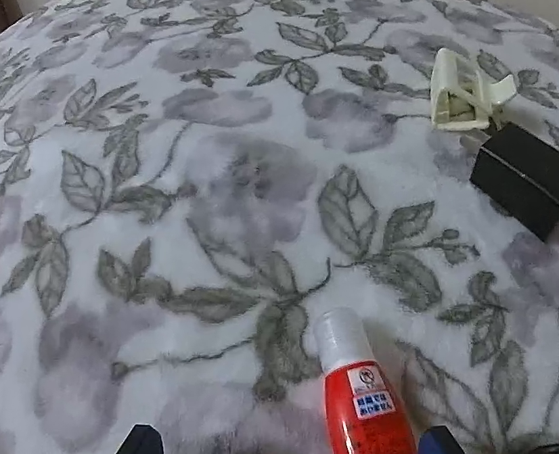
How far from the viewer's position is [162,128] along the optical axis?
0.236 m

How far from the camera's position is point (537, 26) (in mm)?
329

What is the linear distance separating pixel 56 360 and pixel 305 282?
0.114 metres

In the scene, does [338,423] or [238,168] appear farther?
[238,168]

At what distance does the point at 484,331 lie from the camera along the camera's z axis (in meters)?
0.153

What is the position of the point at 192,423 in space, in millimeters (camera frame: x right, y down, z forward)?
(-33, 71, 138)

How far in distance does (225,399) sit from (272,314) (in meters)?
0.039

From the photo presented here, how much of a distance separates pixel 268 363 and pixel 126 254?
8.6cm

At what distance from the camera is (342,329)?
14.3 cm

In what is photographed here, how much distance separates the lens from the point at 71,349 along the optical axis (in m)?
0.159

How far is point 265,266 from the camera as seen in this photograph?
0.177 meters

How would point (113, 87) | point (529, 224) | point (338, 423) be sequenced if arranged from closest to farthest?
1. point (338, 423)
2. point (529, 224)
3. point (113, 87)

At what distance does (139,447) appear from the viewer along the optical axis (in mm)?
87

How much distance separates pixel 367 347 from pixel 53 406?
130mm

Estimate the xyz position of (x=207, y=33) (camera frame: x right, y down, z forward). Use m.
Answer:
(-0.058, -0.162, 0.313)

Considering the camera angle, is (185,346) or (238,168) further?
(238,168)

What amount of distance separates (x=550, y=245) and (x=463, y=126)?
84 mm

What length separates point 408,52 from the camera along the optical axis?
0.281 m

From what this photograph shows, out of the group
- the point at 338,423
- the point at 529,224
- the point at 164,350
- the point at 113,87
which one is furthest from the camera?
the point at 113,87

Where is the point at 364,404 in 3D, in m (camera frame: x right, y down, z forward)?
(0.027, 0.056, 0.121)

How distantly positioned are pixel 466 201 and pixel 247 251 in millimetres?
110

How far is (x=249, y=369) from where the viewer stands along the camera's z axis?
0.492 ft

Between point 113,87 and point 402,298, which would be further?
point 113,87
